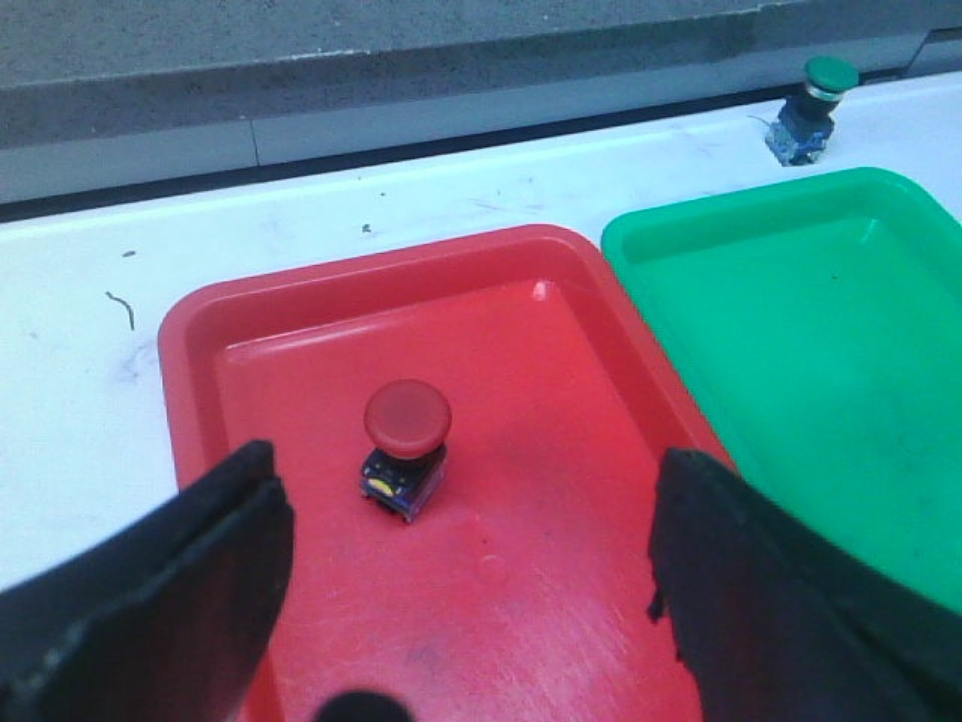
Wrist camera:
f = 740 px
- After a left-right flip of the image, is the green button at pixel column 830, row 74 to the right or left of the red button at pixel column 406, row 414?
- Left
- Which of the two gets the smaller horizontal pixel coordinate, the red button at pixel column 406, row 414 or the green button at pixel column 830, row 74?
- The red button
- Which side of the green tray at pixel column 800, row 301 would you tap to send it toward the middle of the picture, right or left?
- Right
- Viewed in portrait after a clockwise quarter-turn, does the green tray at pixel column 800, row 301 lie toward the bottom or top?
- Bottom
